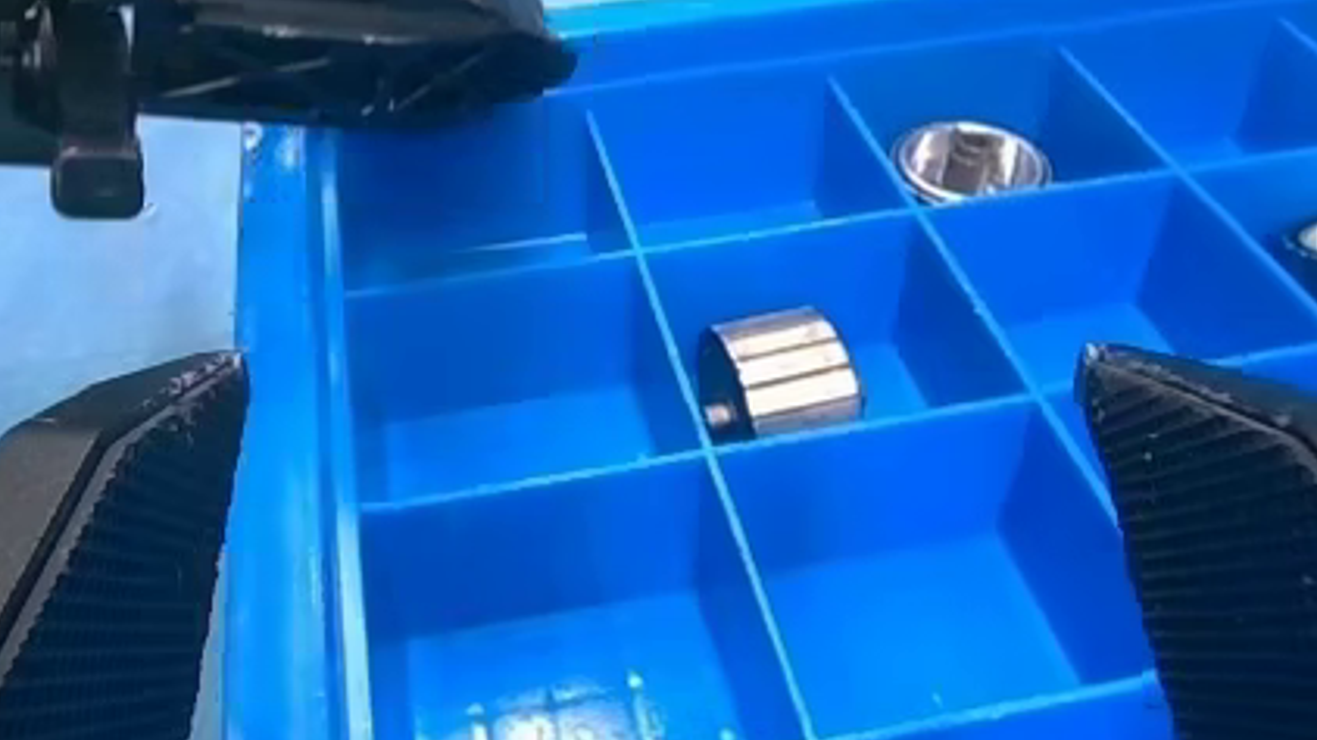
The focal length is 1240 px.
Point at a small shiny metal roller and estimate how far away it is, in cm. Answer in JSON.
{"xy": [950, 160], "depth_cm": 26.7}
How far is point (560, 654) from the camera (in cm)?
21.0
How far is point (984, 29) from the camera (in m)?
0.27
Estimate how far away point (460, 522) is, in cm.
19.6
